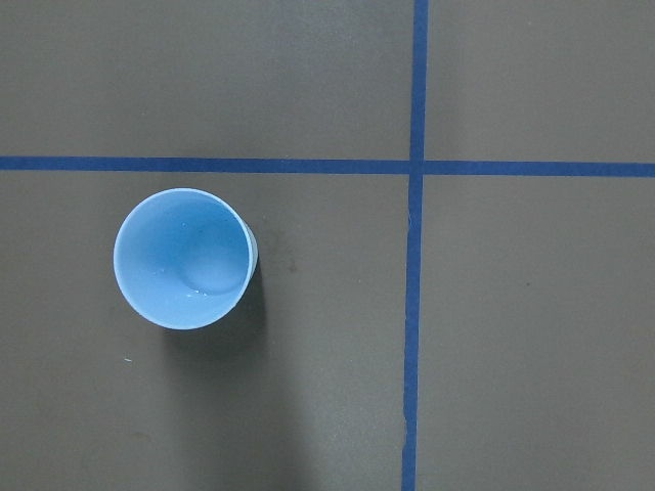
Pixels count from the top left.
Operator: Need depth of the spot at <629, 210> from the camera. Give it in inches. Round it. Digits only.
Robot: 13
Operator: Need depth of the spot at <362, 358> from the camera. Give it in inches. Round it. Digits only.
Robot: 14
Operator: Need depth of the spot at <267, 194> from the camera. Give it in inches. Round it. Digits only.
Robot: 13
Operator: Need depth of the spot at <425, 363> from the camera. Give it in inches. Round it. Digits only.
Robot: 14
